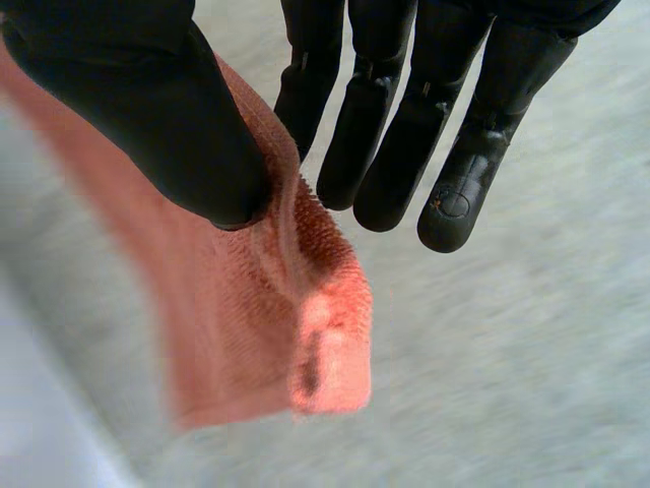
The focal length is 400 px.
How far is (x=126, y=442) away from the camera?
534mm

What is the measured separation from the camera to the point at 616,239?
53.7 cm

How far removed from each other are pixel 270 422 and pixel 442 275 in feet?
0.99

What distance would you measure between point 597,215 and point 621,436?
0.955ft

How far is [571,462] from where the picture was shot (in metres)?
0.52

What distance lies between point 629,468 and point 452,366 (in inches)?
10.07

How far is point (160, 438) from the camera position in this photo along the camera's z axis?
53.3 centimetres

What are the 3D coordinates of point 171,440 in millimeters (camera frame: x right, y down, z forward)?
(-202, 268, 533)

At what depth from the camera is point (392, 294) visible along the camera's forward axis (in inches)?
21.30

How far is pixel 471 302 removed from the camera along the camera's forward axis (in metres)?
0.54

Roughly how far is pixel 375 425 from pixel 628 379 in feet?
1.11

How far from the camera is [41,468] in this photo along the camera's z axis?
0.42m

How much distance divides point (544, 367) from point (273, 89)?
530 mm

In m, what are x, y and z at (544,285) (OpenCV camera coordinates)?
(0.301, 0.060, 0.535)

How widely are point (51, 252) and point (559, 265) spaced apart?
70.2cm

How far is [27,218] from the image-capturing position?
0.56m

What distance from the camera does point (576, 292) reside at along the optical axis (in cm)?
53.3

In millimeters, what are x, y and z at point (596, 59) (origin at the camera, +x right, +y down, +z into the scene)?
(387, -255, 557)
